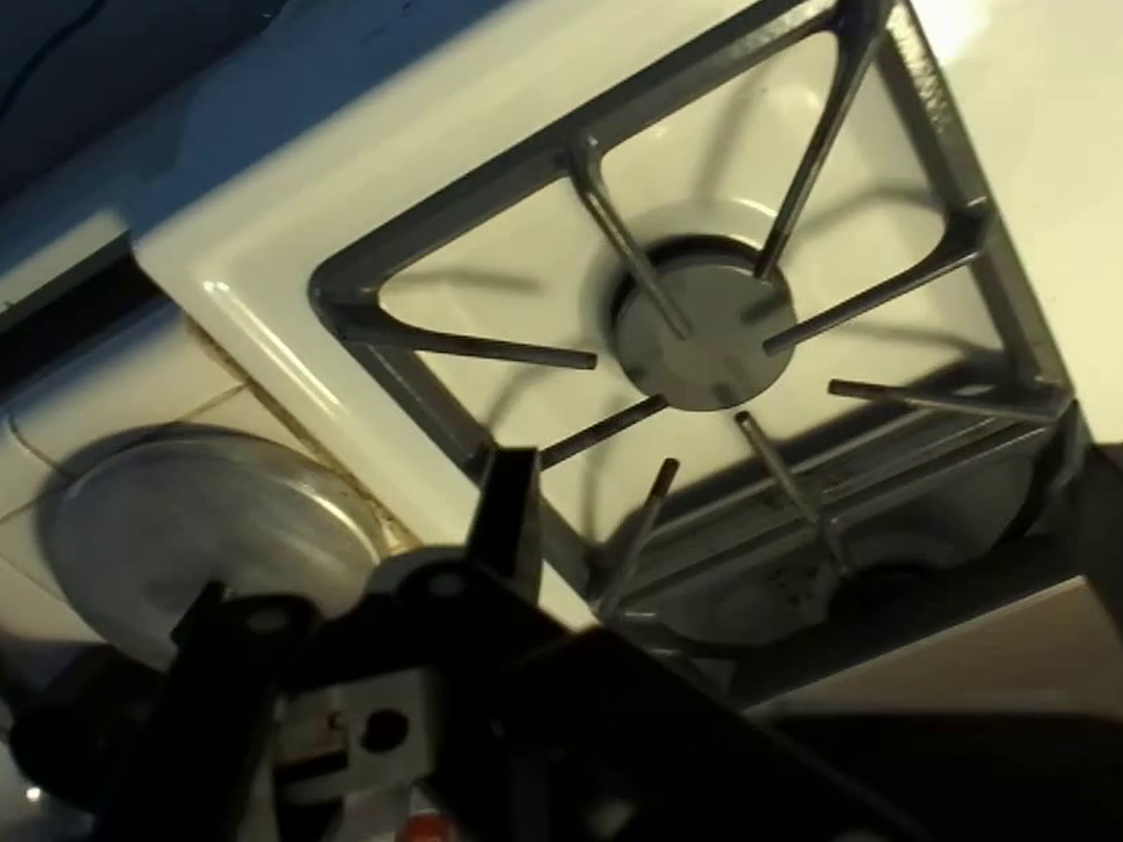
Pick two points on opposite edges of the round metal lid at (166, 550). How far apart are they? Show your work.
Real size ≈ 14.8 cm
Edges: (60, 583), (355, 493)
Apparent size = sqrt((355 - 60)^2 + (583 - 493)^2) = 308 px
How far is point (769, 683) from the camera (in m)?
0.516
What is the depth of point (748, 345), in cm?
43.6
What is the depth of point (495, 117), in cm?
36.8
